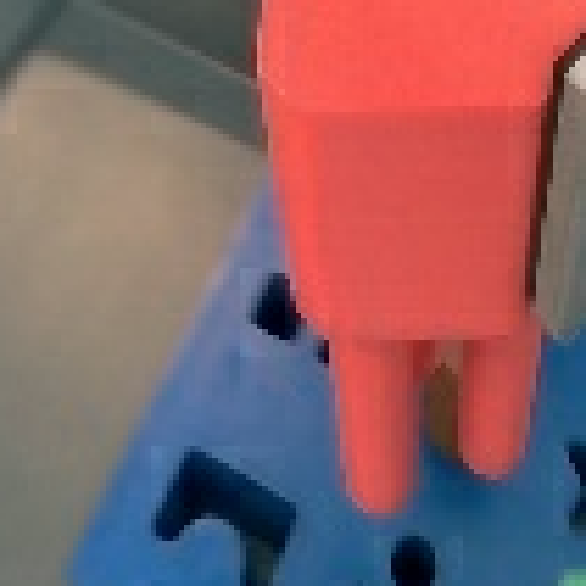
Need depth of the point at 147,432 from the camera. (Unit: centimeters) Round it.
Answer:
37cm.
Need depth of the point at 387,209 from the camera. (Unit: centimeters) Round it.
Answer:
12cm.
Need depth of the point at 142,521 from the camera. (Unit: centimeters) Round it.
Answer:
35cm.
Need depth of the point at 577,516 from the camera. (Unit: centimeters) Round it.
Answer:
34cm.
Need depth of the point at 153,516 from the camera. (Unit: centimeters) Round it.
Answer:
35cm.
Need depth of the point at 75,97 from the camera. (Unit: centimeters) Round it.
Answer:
51cm.
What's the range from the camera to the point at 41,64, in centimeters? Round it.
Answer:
52cm.
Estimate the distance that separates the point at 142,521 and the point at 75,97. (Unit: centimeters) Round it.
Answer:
23cm.
